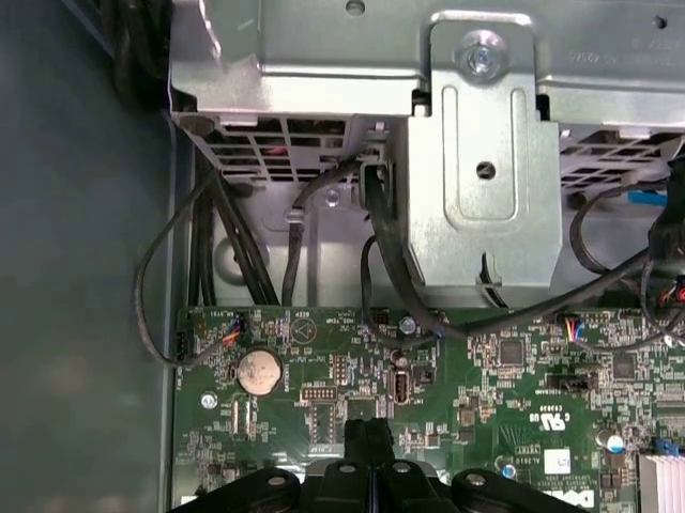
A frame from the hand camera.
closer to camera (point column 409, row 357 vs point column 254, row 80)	point column 254, row 80
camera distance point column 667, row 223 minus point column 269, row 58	3.5 centimeters
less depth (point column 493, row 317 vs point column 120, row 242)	point column 120, row 242
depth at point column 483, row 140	13.1 centimeters
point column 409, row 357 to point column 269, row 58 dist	14.5 centimeters
